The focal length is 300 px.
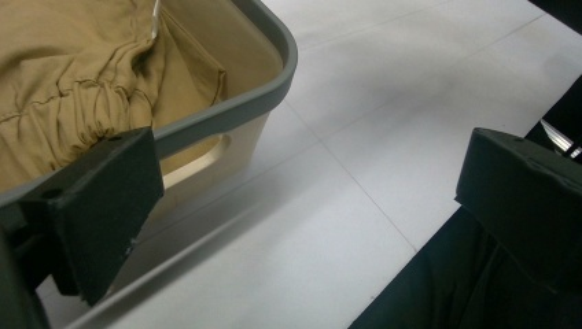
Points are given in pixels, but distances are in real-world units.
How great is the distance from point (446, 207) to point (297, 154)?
0.410ft

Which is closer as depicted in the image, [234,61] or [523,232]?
[523,232]

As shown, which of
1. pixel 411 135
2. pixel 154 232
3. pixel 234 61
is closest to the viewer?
pixel 154 232

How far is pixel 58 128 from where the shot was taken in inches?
5.54

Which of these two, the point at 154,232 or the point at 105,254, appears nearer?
the point at 105,254

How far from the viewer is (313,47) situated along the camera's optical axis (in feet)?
0.964

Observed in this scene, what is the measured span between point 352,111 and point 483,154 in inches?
7.36

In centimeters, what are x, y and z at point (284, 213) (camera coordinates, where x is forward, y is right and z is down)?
(19.2, -0.3, 3.2)

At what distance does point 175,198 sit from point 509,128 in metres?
0.335

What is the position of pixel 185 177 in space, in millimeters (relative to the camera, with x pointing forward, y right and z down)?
(135, -47, 6)

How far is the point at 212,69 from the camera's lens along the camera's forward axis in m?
0.203

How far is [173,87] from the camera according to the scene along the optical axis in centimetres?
20.8

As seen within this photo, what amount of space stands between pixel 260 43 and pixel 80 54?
0.100m

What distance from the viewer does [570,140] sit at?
1.269m

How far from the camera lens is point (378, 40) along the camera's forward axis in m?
0.330

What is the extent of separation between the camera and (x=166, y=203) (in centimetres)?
15.4

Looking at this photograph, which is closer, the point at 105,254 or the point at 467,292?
the point at 105,254

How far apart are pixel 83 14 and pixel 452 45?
38.5 centimetres

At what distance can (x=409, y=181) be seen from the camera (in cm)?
23.5

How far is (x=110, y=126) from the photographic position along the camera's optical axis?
0.140m

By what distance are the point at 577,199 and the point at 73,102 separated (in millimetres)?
186

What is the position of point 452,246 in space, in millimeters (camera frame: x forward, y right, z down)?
(262, 144, 73)

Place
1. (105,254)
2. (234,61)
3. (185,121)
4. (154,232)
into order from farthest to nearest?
(234,61), (154,232), (185,121), (105,254)
